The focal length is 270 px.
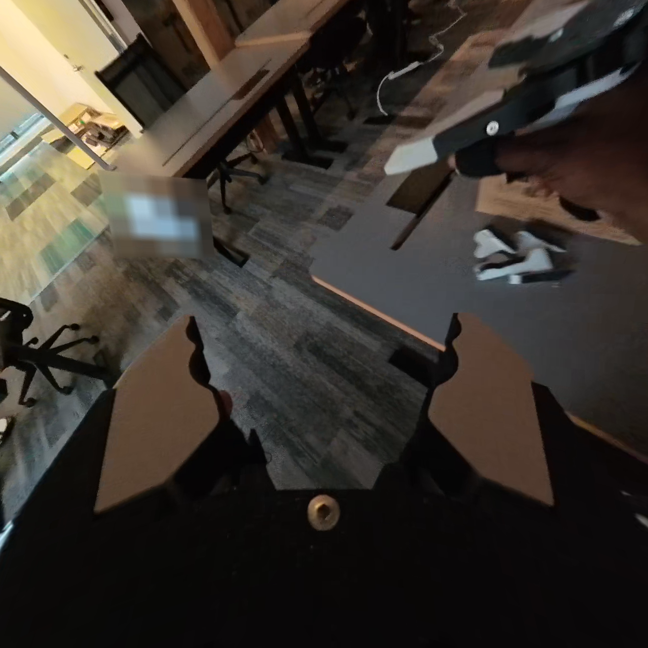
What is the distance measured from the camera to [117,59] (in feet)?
5.966

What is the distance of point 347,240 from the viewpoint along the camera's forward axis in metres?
0.711

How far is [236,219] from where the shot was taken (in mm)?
2268

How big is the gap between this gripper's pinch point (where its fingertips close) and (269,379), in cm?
141.8

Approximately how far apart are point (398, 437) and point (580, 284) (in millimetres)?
887

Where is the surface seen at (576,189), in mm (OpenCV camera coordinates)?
(149, -79, 160)

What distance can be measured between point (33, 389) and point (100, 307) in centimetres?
79.4

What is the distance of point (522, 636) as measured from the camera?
0.121 ft

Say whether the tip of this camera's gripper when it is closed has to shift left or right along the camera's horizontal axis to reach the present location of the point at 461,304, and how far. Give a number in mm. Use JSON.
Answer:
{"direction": "right", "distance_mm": 271}

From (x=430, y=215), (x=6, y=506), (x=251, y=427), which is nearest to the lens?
(x=430, y=215)

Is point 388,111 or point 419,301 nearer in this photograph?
point 419,301

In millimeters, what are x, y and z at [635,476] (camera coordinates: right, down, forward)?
(452, 221, 395)

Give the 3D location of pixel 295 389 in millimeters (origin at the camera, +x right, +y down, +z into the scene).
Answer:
(-147, 340, 1416)

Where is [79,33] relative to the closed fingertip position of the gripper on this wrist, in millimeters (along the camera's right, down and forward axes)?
(-2290, -2711, 2399)

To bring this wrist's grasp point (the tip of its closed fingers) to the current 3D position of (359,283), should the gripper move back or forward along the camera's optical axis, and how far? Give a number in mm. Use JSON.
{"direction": "forward", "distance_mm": 498}

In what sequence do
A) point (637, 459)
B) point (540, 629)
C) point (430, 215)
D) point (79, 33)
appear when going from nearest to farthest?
point (540, 629) → point (637, 459) → point (430, 215) → point (79, 33)

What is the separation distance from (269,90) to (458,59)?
1.774m

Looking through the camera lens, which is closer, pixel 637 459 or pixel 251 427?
pixel 637 459

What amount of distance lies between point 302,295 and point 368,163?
3.792 ft

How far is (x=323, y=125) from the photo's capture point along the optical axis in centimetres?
244.6

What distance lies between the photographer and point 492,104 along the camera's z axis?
0.512ft

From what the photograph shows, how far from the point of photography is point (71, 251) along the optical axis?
3093 millimetres

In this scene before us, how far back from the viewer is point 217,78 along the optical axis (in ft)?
5.628

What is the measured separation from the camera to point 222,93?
1579mm

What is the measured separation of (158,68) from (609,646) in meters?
2.939

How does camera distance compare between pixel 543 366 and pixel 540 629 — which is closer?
pixel 540 629

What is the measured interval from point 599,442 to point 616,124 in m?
0.483
